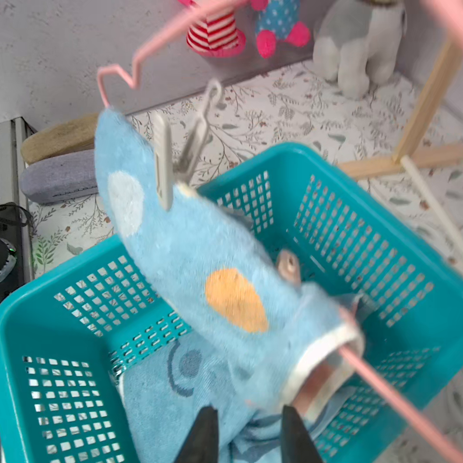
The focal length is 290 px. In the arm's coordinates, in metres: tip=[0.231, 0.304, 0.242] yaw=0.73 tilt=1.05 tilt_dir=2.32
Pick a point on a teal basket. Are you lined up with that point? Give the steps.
Teal basket: at (77, 327)
Where the gripper would land if lowered vertically: (256, 450)
Gap right in the image ≈ -0.186 m
Gap up in the image ≈ 0.101 m
Image right, in the arm's axes = (cos(yaw), sin(yaw)) = (cos(0.73), sin(0.73)) = (0.745, 0.667)
Image up, in the arm's axes = (-sin(yaw), cos(yaw)) = (-0.667, 0.745)
Move = gap right × image right + gap up × image up = -0.186 × (0.745, 0.667) + 0.101 × (-0.667, 0.745) = (-0.206, -0.049) m
New position = tip + move = (0.231, 0.304) + (-0.206, -0.049) = (0.025, 0.255) m
Distance to move = √((-0.206)² + (-0.049)²) = 0.212 m
Lined up (within 0.02 m)? 0.212 ≥ 0.02, so no
